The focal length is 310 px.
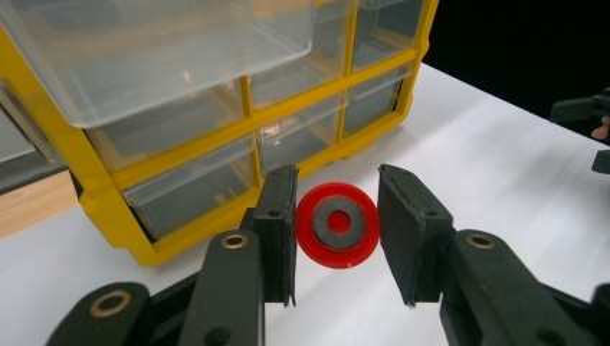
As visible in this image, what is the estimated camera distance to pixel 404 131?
0.466 meters

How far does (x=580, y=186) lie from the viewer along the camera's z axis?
39.8 centimetres

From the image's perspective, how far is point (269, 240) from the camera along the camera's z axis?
0.076 metres

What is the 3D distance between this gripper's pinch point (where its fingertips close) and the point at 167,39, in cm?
8.8

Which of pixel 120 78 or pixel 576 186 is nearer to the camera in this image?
pixel 120 78

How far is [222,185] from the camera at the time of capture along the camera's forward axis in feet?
1.021

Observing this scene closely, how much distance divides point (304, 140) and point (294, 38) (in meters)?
0.206

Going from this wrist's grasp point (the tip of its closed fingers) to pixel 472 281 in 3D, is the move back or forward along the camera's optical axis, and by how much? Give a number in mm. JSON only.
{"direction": "back", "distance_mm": 54}

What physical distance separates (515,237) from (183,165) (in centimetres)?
35.2

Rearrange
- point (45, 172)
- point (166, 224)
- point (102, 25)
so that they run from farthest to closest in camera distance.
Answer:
point (45, 172) > point (166, 224) > point (102, 25)

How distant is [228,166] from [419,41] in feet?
0.910

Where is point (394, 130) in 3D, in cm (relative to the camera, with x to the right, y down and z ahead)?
(13.4, -6.4, 46.8)

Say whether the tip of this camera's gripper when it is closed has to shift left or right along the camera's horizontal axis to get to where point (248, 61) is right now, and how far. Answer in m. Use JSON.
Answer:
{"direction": "left", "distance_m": 0.036}

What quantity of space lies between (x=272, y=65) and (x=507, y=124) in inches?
18.60

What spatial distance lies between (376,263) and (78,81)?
0.284 meters

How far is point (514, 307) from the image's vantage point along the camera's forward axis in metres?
0.051

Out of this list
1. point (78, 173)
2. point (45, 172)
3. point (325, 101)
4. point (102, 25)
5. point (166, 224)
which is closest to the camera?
point (102, 25)

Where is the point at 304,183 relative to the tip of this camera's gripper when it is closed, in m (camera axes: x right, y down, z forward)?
(-0.011, 0.005, 0.273)

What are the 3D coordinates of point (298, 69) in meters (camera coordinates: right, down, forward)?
(-0.006, -0.097, 0.292)

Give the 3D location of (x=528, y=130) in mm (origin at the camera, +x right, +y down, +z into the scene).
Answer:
(345, -66, 479)

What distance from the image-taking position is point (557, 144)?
1.497 ft

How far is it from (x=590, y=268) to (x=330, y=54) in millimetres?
343

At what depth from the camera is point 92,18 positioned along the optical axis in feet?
0.340

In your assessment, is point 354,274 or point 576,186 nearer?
point 354,274

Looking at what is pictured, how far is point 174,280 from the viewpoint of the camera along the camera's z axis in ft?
0.966

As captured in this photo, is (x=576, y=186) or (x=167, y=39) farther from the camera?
(x=576, y=186)

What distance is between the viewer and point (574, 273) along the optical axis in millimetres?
314
